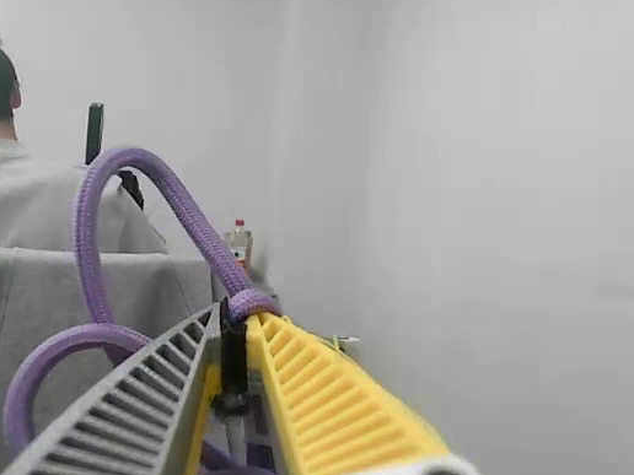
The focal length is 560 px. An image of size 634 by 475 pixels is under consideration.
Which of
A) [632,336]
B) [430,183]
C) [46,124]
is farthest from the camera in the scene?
[46,124]

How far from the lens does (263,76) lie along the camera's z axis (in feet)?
6.417

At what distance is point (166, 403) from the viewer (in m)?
0.096

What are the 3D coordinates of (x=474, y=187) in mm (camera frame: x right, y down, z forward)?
(323, -104, 1157)

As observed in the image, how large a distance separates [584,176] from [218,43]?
137.6 cm

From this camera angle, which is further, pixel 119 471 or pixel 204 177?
pixel 204 177

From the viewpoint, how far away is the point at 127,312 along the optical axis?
0.663 metres

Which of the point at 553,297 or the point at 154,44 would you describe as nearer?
the point at 553,297

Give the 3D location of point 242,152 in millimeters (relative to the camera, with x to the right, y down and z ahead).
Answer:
(-268, -305, 1976)

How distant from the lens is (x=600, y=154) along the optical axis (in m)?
0.891

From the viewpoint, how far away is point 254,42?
1.930 metres

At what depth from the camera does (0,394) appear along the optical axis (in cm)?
61.1

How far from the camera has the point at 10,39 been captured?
1.726 metres

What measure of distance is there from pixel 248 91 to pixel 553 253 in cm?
129.2

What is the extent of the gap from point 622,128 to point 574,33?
19.8 centimetres

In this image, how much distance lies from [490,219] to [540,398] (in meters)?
0.339

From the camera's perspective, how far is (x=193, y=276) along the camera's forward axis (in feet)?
2.335

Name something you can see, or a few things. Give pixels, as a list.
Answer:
- purple cord (87, 241)
